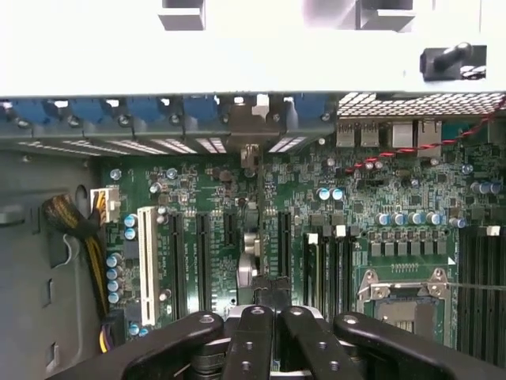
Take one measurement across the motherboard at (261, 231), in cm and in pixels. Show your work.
Physical size ≈ 27.6 cm
Edges: (106, 228), (460, 237)
Size in the image = √((460 - 106)² + (237 - 228)²) = 354 px
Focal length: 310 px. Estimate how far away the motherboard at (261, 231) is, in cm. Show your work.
Depth = focal length × physical size / size in the image = 310 × 27.6 / 354 = 24.2 cm
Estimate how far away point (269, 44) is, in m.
0.09
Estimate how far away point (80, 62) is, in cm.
8.3
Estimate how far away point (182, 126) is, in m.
0.13
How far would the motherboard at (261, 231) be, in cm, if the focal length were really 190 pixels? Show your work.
Depth = focal length × physical size / size in the image = 190 × 27.6 / 354 = 14.8 cm
